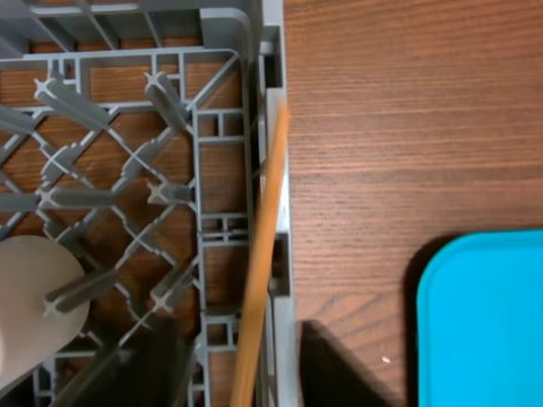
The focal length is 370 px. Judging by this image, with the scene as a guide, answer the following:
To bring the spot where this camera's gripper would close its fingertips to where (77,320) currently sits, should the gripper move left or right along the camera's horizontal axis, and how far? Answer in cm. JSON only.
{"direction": "left", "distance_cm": 10.2}

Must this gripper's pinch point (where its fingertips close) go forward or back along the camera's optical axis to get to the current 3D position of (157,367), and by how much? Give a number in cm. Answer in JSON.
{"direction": "back", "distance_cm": 2.2}

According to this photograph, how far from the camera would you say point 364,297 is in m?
0.277

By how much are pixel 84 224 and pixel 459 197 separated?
0.271m

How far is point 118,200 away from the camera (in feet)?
0.809

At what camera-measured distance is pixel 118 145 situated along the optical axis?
254 mm

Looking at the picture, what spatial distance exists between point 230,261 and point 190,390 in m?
0.091

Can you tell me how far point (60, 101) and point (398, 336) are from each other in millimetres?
269

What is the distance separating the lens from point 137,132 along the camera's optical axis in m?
0.255

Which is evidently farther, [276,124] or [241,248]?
[241,248]

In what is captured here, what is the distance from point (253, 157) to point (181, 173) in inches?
2.12

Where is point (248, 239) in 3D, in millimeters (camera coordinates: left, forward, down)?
(16, 251, 24)

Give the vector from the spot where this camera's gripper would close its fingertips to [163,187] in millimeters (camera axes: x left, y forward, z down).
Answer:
(42, 76, -42)

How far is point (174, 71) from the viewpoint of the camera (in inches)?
9.86

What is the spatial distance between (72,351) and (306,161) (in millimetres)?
211

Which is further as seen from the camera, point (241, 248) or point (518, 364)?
point (518, 364)

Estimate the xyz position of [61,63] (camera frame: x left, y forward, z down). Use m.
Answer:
(0.143, 0.237, -0.095)

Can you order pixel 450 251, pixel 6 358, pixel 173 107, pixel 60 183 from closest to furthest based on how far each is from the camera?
pixel 6 358, pixel 173 107, pixel 60 183, pixel 450 251

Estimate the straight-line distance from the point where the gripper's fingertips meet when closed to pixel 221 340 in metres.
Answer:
0.169

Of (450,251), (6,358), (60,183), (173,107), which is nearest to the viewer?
(6,358)

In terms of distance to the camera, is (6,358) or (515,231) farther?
(515,231)

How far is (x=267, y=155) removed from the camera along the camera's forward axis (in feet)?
0.537

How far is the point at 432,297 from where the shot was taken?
0.278 m

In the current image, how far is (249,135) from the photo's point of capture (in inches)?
9.70

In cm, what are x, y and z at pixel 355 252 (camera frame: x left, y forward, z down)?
(-6.1, 27.7, 3.6)

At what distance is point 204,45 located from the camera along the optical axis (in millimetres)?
239

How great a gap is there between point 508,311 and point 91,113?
12.61 inches
